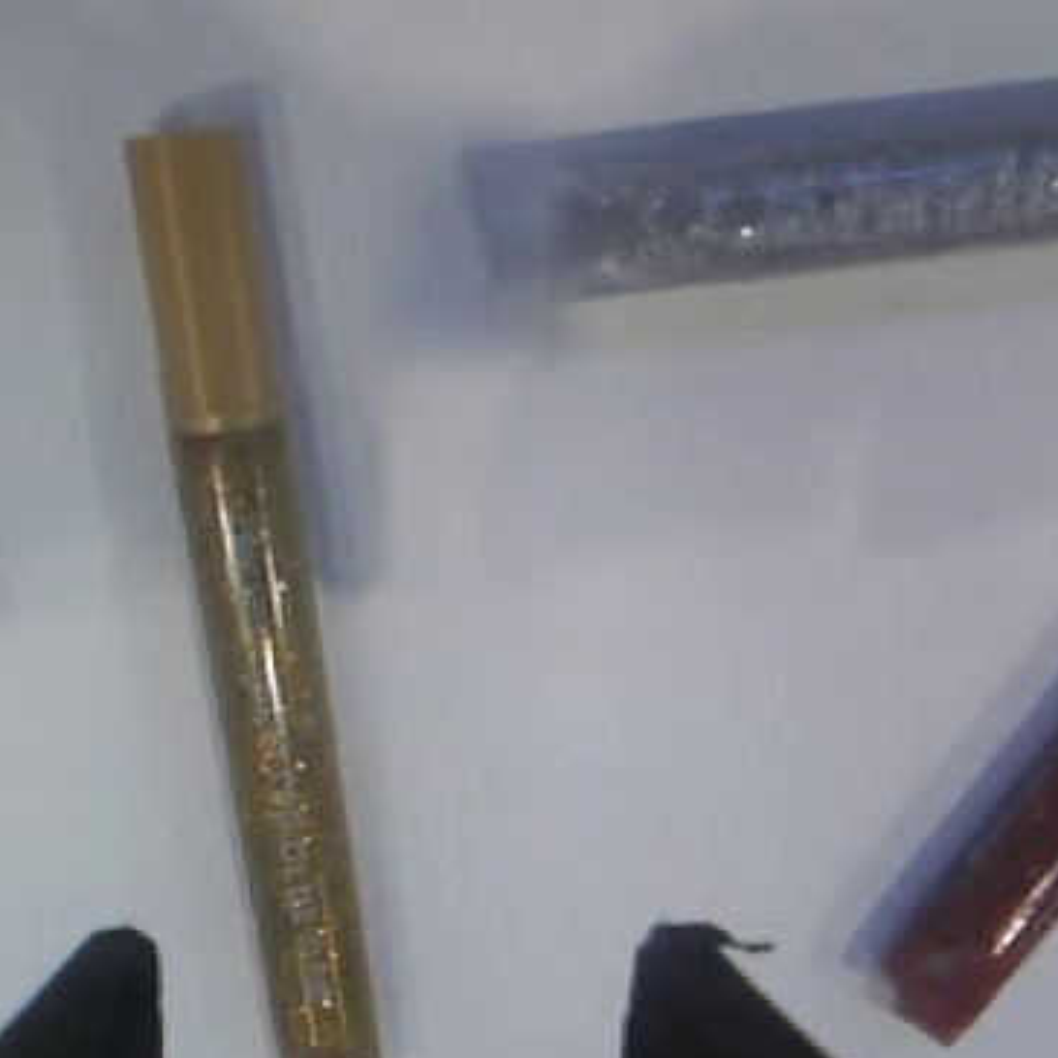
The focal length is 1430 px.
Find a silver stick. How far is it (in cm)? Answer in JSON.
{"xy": [893, 199], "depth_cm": 16.4}
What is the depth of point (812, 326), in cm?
17.7
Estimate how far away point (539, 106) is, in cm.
16.5
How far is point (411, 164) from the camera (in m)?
0.17
